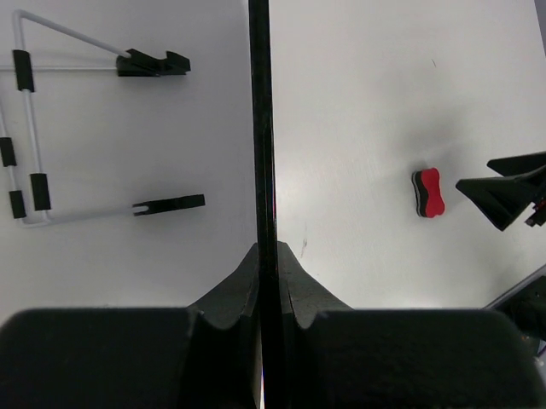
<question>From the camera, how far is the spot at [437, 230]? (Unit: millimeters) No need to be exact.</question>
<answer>521</answer>
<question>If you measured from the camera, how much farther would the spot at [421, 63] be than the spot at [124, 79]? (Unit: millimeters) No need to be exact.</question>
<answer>166</answer>
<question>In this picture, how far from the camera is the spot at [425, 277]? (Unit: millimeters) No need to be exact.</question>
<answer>514</answer>
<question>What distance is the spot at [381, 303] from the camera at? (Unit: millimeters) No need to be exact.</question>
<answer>482</answer>
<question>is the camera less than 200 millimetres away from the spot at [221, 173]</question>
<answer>Nope.</answer>
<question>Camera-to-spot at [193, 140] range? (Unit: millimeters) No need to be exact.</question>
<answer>376</answer>
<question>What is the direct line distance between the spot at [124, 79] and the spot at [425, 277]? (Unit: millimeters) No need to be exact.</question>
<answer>488</answer>
